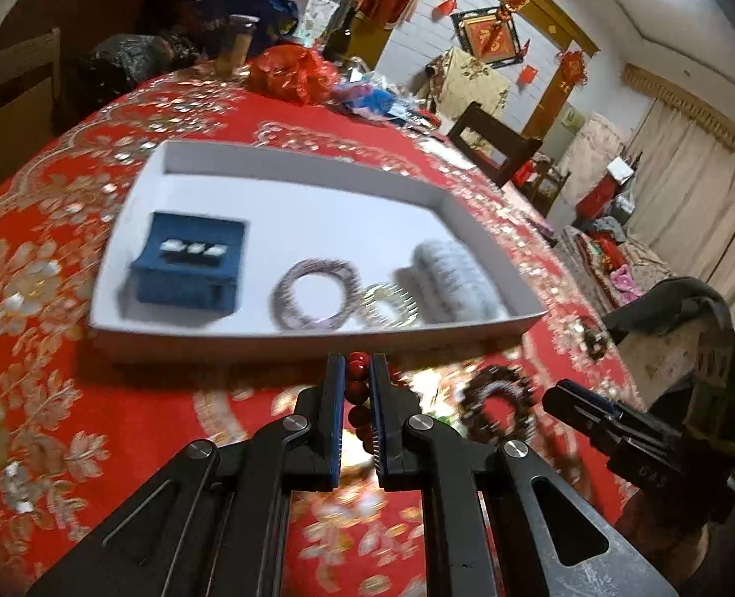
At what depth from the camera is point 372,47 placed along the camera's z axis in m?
2.004

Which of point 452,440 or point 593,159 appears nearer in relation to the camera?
point 452,440

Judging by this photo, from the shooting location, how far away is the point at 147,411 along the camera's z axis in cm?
11.1

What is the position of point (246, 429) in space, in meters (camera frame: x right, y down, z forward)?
(-0.057, 0.062, 0.129)

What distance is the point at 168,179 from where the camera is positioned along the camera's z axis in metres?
0.226

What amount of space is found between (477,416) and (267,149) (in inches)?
11.39

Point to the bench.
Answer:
(57, 388)

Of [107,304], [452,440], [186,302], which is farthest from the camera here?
[186,302]

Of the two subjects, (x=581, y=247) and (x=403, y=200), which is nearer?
(x=403, y=200)

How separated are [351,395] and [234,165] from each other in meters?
0.248

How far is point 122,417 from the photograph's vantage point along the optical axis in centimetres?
10.2

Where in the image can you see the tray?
(483, 333)

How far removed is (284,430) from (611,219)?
346.4cm

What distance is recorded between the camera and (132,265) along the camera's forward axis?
126 mm

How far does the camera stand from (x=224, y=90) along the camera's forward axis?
1.570ft

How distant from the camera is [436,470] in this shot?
63 mm

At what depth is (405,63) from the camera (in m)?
2.173

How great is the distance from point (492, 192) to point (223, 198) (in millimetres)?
581

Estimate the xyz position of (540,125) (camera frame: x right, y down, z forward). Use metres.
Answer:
(2.014, -1.956, 2.733)
